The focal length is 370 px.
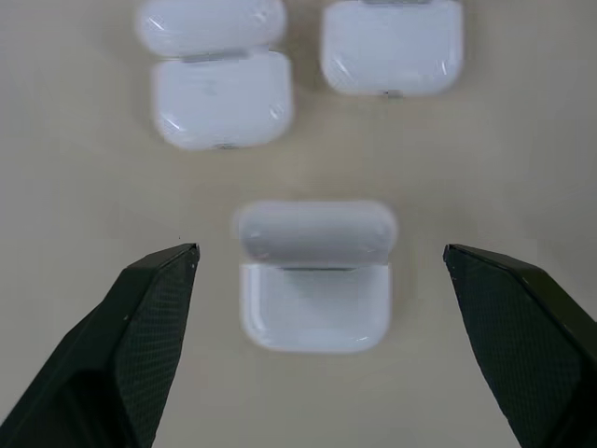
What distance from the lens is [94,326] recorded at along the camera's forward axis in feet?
0.200

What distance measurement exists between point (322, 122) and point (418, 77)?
0.118 ft

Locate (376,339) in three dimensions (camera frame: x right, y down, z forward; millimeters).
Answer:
(23, 34, 109)

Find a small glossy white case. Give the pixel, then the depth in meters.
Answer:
[316, 278], 0.116 meters

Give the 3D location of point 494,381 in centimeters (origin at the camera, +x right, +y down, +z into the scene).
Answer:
(4.0, 3.2, 7.5)

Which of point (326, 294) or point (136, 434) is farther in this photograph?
point (326, 294)

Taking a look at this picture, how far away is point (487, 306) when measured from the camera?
0.080 meters

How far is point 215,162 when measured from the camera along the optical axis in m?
0.129

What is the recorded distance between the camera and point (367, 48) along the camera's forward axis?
0.122 metres

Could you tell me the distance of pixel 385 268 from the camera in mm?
113

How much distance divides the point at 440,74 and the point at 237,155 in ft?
0.245

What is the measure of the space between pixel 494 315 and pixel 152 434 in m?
0.071

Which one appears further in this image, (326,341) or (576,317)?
(326,341)

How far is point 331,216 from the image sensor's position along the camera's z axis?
105 millimetres

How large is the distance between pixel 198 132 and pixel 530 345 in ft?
0.363

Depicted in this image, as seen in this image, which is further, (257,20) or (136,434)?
(257,20)

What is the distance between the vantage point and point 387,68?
0.405 feet

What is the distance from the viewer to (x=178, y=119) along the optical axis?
12.6 cm
